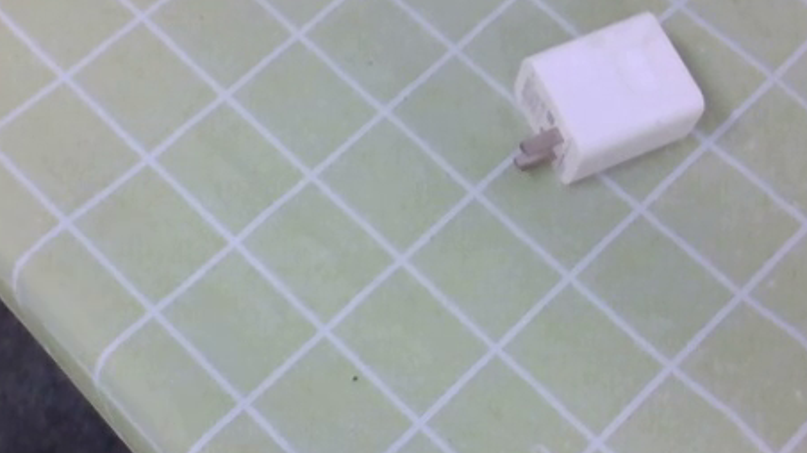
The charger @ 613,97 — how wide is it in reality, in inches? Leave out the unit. 2.3
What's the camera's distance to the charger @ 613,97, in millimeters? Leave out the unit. 386
